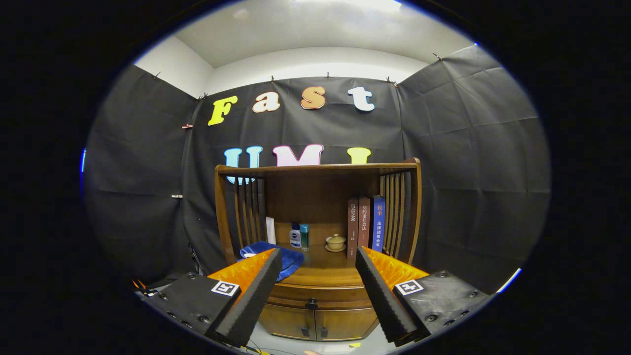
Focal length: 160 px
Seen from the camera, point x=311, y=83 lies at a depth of 107.3cm.
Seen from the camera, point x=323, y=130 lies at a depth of 104.6cm.
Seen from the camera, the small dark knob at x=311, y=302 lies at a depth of 34.4cm.
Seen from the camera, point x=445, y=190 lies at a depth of 71.1cm.
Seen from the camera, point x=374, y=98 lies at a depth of 104.3cm.
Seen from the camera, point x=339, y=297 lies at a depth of 34.5cm.
